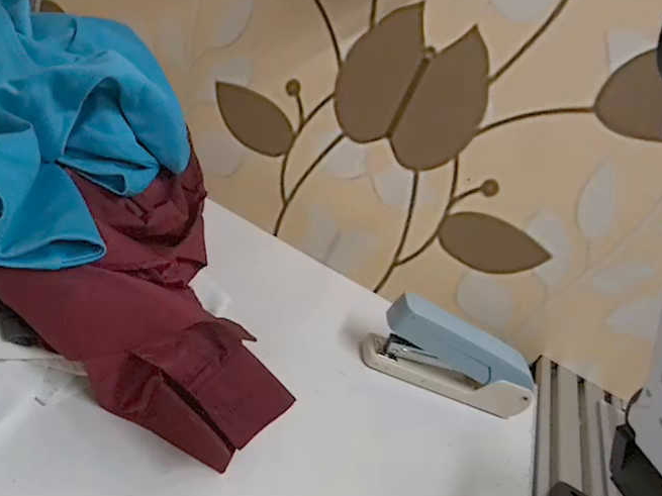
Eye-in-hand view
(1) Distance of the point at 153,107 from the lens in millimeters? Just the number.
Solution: 525
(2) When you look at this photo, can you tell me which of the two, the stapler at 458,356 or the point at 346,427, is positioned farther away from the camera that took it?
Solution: stapler at 458,356
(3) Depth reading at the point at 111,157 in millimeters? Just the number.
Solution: 503
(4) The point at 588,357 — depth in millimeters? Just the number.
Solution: 827
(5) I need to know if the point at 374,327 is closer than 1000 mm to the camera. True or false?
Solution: True
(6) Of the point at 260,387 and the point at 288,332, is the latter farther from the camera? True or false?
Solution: True
